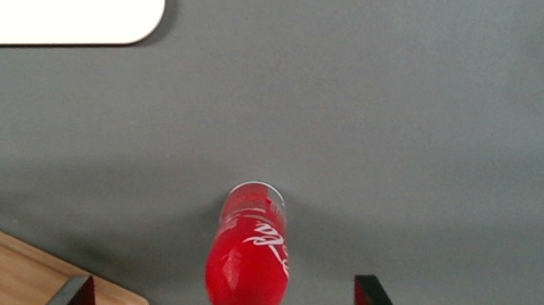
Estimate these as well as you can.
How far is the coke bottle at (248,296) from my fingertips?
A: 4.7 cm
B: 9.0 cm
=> B
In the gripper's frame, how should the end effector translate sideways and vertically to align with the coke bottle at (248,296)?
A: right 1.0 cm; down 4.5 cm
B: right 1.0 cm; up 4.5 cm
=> A
